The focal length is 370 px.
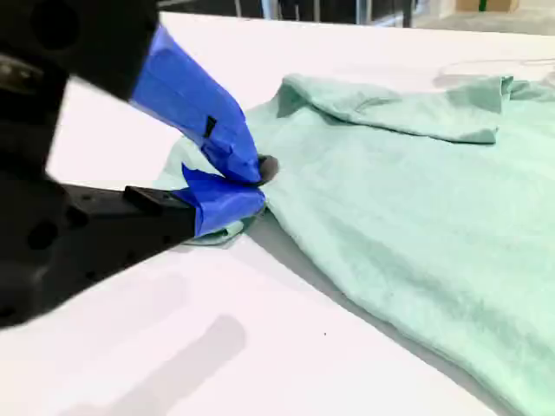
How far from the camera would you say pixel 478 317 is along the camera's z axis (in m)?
0.148

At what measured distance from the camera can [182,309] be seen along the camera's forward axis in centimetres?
16.6

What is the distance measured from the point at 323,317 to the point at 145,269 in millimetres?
96

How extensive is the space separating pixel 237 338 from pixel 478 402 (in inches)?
3.47

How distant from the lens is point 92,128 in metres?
0.361

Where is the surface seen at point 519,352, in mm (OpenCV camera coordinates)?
(79, 60, 137)

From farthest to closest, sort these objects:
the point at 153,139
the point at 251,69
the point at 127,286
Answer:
the point at 251,69, the point at 153,139, the point at 127,286

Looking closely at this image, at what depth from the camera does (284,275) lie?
180 mm

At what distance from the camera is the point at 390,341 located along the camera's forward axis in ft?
0.479

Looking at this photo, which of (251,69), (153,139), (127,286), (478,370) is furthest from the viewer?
(251,69)

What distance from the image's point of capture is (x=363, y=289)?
6.60 inches

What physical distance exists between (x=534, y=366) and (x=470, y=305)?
0.094 feet

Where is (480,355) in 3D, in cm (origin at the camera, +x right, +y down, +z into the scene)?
(6.6, 6.2, 13.7)

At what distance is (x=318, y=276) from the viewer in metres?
0.178

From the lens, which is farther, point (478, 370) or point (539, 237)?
point (539, 237)

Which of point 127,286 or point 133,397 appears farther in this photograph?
point 127,286

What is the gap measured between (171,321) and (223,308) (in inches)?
0.87

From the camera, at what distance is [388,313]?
6.09 inches

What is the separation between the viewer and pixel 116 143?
32.5cm

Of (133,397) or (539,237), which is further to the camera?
(539,237)

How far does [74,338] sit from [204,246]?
0.230 ft

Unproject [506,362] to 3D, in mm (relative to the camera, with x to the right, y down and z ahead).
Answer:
(73, 63, 135)

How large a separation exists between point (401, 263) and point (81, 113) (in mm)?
381
